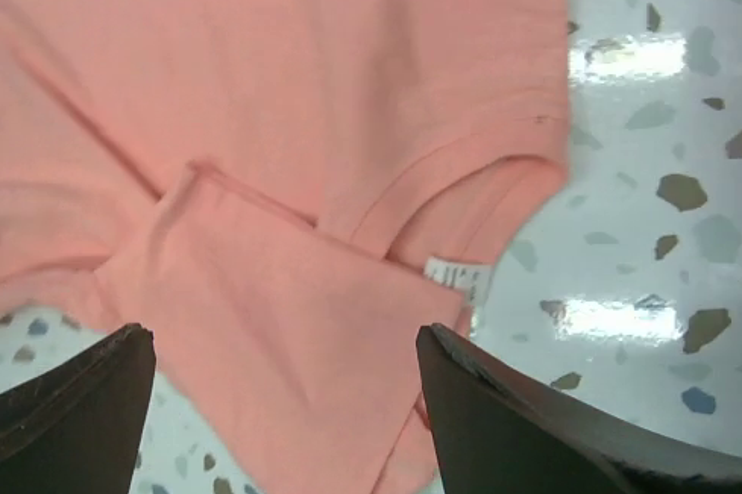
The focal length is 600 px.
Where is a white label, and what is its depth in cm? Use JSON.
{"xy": [454, 276], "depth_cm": 31.5}
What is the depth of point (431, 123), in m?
0.305
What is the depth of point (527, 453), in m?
0.082
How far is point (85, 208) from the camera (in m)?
0.386
